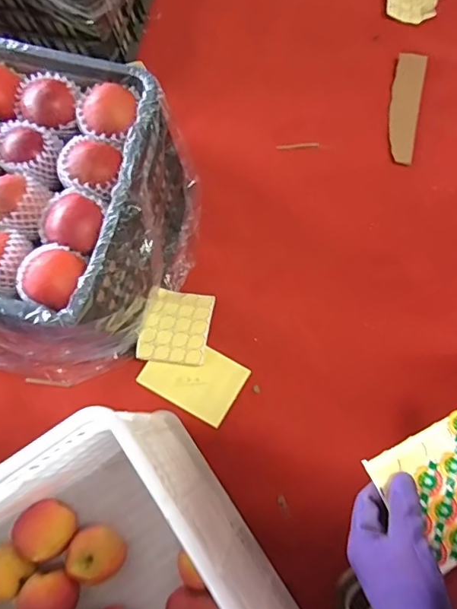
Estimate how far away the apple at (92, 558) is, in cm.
75.3
